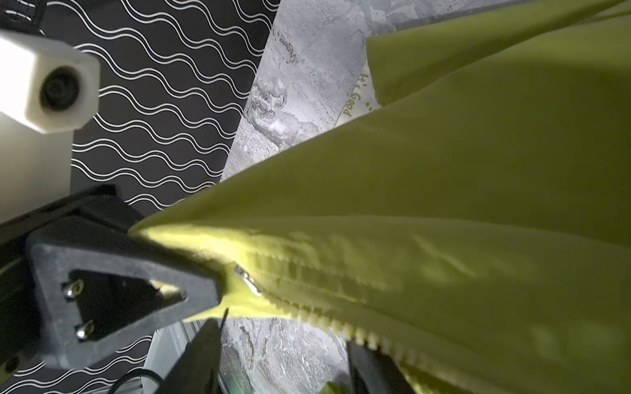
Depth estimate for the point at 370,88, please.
30.0 centimetres

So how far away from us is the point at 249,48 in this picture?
49.2 centimetres

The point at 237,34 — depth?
46.7 centimetres

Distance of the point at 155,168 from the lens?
46.3 centimetres

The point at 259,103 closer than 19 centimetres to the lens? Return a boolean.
false

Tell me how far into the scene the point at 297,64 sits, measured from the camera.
38.2 centimetres

